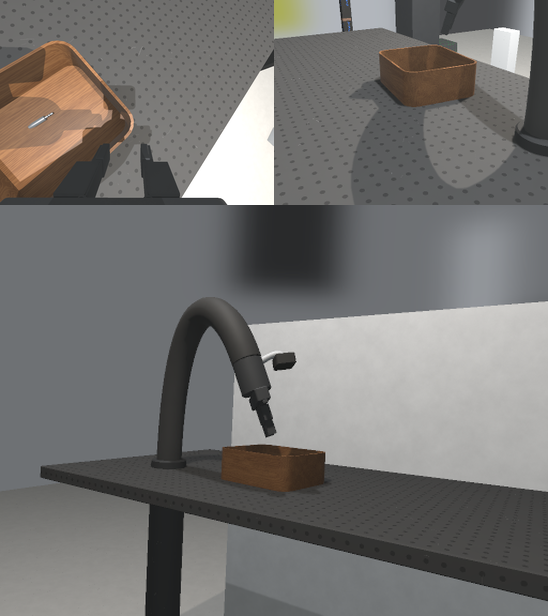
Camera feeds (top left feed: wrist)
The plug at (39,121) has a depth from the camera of 8.4 inches.
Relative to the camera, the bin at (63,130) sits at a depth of 8.9 inches.
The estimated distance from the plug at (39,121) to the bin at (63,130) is 1.5 inches.
